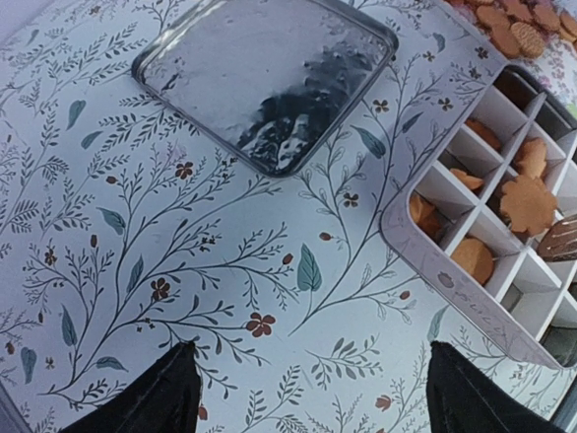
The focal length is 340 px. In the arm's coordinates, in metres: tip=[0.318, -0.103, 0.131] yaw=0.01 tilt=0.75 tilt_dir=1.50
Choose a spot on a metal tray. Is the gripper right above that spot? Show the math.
Metal tray: pixel (272, 59)
Spot straight below the gripper: (299, 324)
Gap right in the image: about -0.026 m
Gap up in the image: about 0.212 m
Image right, in the arm's axes = (cos(yaw), sin(yaw)) = (cos(0.01), sin(0.01)) = (1.000, 0.010)
Image up, in the arm's axes = (-sin(yaw), cos(yaw)) = (-0.010, 1.000)
Move = gap right * image right + gap up * image up = -0.026 * (1.000, 0.010) + 0.212 * (-0.010, 1.000) = (-0.028, 0.212) m
New position = tip + move = (0.318, -0.103) + (-0.028, 0.212) = (0.290, 0.109) m
Length of the move = sqrt((-0.028)^2 + 0.212^2) = 0.214 m
Lined up (within 0.02 m)? 0.214 >= 0.02, so no
